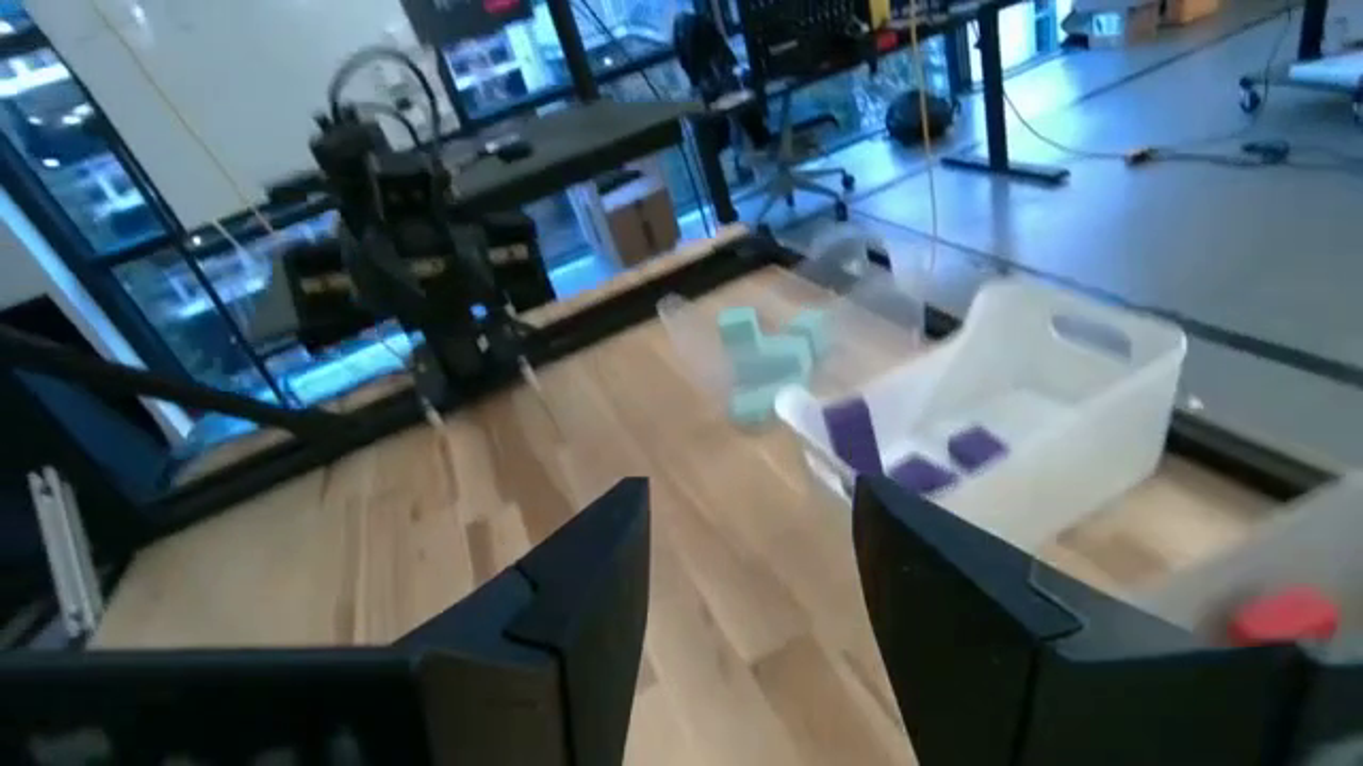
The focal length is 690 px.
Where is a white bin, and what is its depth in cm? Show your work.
Position in the image: (1053, 373)
Opposite edges: (967, 320), (1113, 497)
Span in pixels = √((1113 - 967)² + (497 - 320)²) = 229 px
Real span ≈ 14.7 cm
Depth = focal length × real span / span in pixels = 690 × 14.7 / 229 = 44.3 cm
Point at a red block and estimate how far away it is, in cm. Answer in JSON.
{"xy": [1289, 615], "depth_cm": 24.0}
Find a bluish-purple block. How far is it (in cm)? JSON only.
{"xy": [848, 424], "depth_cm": 39.4}
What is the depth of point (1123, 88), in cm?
383.4
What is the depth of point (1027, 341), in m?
0.47
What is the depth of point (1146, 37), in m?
4.31
